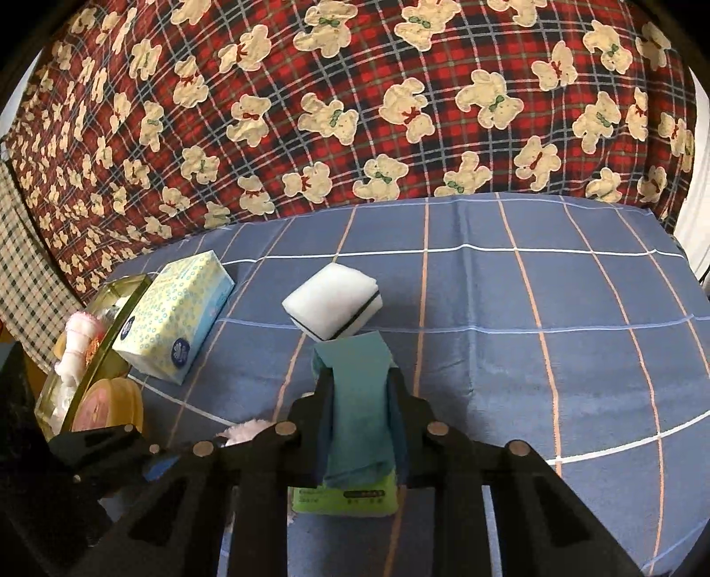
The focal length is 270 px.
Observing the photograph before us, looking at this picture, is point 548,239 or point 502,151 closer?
point 548,239

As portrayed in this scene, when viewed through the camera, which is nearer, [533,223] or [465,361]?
[465,361]

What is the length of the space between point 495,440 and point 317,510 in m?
0.10

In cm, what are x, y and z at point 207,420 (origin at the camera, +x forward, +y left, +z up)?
(17.2, 11.5, -8.7)

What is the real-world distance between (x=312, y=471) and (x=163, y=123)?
43.6 centimetres

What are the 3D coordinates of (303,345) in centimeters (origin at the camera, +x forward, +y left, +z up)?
(20.3, 4.2, -3.0)

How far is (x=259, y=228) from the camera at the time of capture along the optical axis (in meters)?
0.36

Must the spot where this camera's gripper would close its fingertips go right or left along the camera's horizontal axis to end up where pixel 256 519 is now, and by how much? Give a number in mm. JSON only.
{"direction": "left", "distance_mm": 23}

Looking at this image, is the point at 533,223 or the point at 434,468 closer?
the point at 434,468

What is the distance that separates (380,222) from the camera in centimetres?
29.8

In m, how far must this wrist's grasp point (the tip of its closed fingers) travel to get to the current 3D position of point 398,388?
0.03

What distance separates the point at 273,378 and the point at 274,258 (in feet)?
0.51

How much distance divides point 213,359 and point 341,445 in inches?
6.59

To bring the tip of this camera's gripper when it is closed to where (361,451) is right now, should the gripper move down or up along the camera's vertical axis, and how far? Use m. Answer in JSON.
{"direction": "down", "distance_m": 0.021}

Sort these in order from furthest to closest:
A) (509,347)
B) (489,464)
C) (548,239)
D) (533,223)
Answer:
(533,223), (548,239), (509,347), (489,464)

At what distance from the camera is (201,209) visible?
375 mm

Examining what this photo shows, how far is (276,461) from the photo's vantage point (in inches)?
2.41

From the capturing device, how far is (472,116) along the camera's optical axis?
22.6 cm

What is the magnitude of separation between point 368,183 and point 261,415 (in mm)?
291

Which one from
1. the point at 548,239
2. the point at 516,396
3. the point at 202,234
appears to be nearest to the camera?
the point at 516,396

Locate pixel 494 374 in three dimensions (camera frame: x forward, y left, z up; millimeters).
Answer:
(150, -84, -43)

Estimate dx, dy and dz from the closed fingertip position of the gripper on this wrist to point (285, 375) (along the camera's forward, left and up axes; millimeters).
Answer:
(57, 53, -14)

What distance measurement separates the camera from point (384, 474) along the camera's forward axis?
0.335 ft

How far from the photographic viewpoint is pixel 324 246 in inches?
11.47

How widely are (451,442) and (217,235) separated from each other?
440 millimetres

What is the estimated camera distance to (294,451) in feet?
0.23

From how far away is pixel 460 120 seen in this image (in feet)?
0.77
